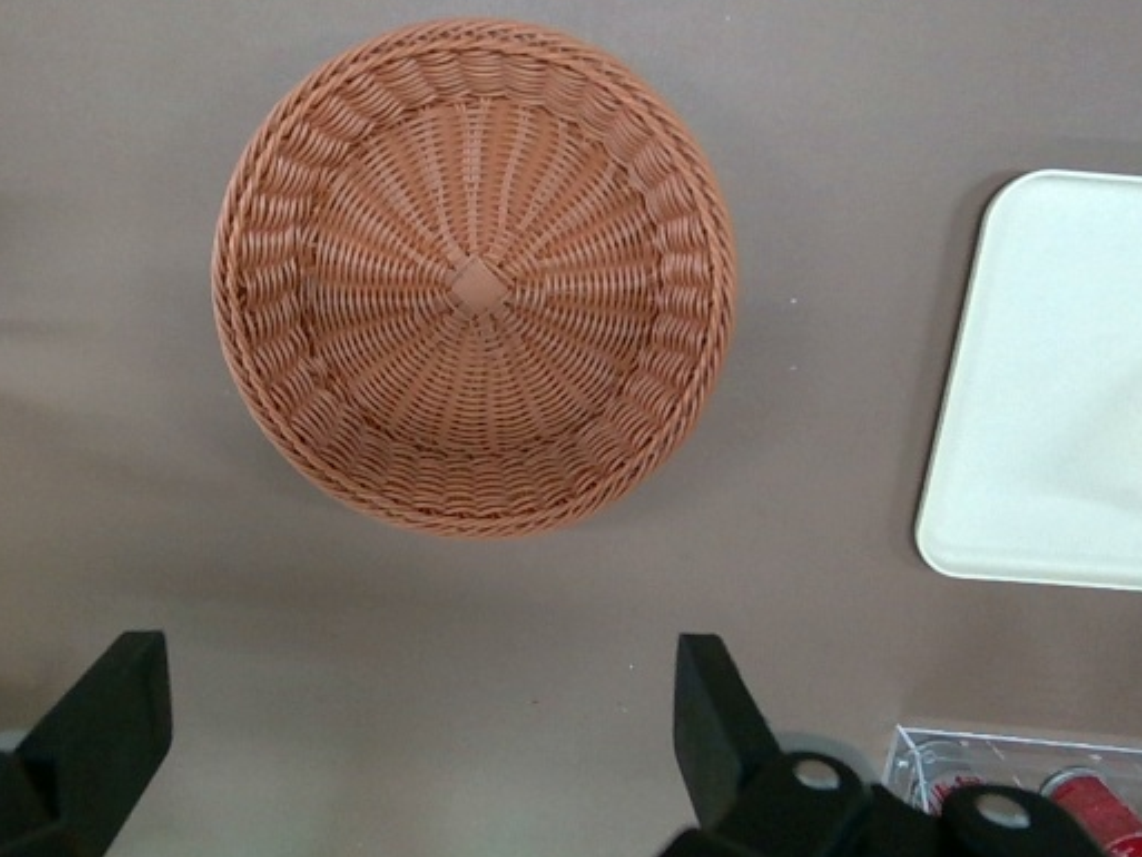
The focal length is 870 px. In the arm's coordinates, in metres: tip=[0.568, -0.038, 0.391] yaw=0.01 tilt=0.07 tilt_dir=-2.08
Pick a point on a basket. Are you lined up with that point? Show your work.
Basket: pixel (477, 281)
Spot straight below the gripper: (490, 317)
Error right in the image ~ -0.008 m
Error up in the image ~ 0.022 m
Image right, in the arm's axes = (cos(yaw), sin(yaw)) = (cos(0.01), sin(0.01)) = (1.000, 0.010)
Image up, in the arm's axes = (-sin(yaw), cos(yaw)) = (-0.010, 1.000)
Move = error right * image right + error up * image up = -0.008 * (1.000, 0.010) + 0.022 * (-0.010, 1.000) = (-0.008, 0.022) m
Target = tip + move = (0.568, -0.038) + (-0.008, 0.022) = (0.560, -0.016) m
Distance to move = sqrt((-0.008)**2 + 0.022**2) = 0.023 m
Lined up (within 0.02 m)? 0.023 >= 0.02, so no
